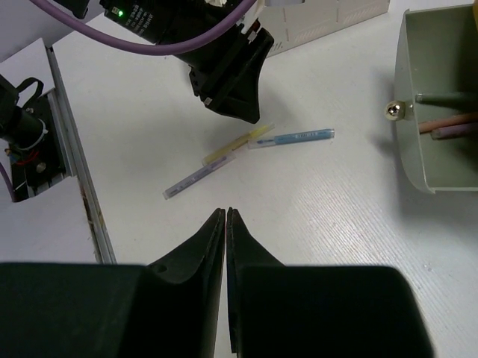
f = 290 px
**Question:** Suppose another picture is butted against this photo's left edge. Is the blue pen at (321, 134) nearer that shared border than the opposite edge?
**Answer:** no

**Question:** If I pad the canvas so the blue pen at (321, 134) ends up centred, which side needs the extra padding, left or right?
**Answer:** right

